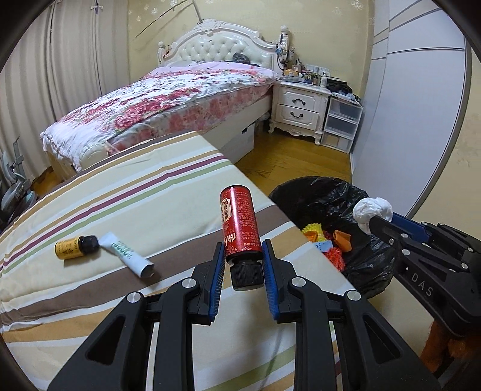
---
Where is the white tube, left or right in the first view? Left.
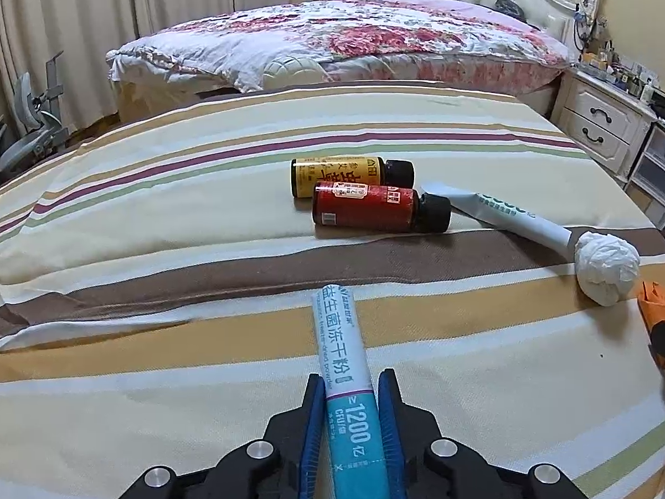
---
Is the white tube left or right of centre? Right.
